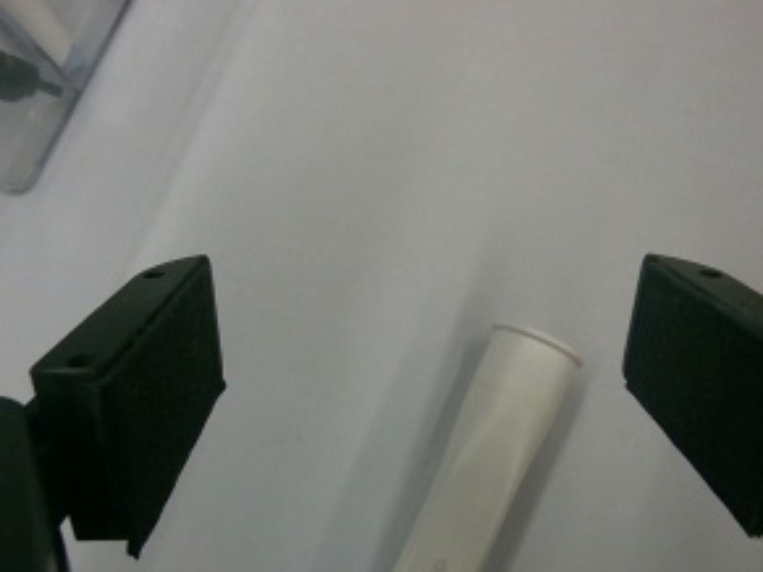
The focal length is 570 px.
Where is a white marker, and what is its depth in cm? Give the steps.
Position in the image: (478, 494)
Edge pixels: (436, 473), (513, 506)
Size in the image = sqrt((513 - 436)**2 + (506 - 473)**2) = 84 px
Actual size ~ 2.1 cm
Depth = focal length * actual size / size in the image = 570 * 2.1 / 84 = 14.2 cm
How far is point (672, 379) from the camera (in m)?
0.094
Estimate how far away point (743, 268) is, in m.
0.170
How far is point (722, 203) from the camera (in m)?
0.175
